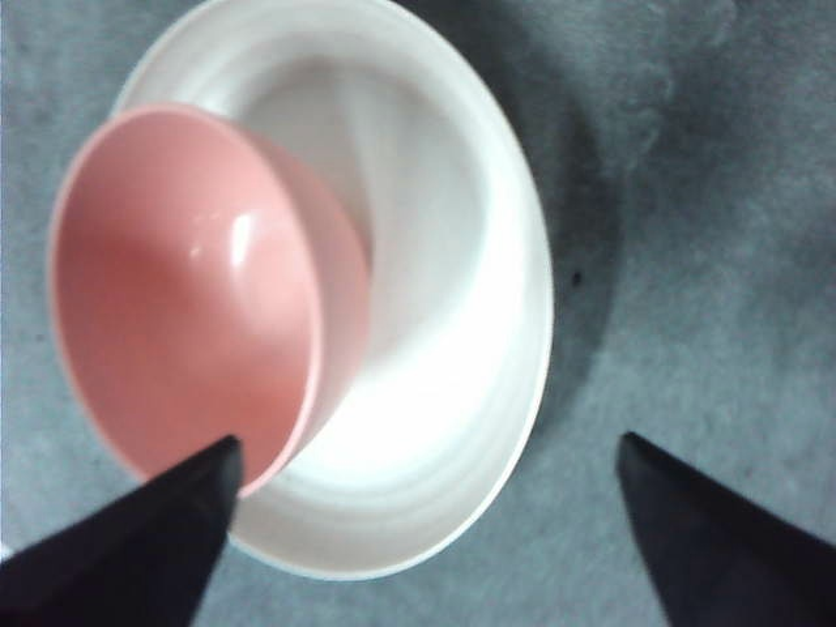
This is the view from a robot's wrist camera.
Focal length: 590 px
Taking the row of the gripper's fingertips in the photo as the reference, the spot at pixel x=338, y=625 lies below it.
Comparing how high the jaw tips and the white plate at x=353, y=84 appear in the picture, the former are lower.
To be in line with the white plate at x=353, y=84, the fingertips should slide 27 mm left.
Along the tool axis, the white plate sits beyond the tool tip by 116 mm.
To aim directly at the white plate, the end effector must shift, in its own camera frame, up.
